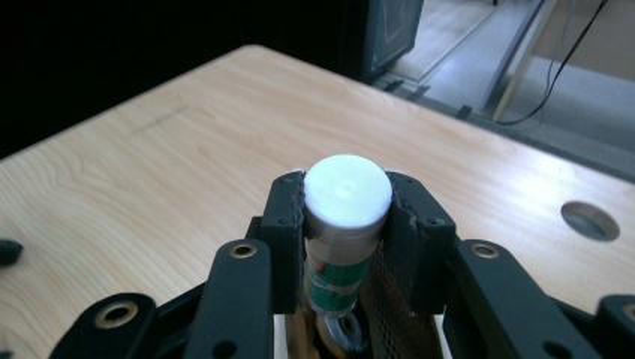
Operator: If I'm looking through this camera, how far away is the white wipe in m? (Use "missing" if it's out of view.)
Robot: missing
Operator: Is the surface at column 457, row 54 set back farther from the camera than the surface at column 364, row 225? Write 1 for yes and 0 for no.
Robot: 1
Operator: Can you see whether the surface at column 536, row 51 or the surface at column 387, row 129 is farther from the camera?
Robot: surface at column 536, row 51
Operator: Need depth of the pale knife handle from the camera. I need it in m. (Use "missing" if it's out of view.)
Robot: missing
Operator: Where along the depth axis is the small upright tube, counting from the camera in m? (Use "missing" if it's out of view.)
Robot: 0.090
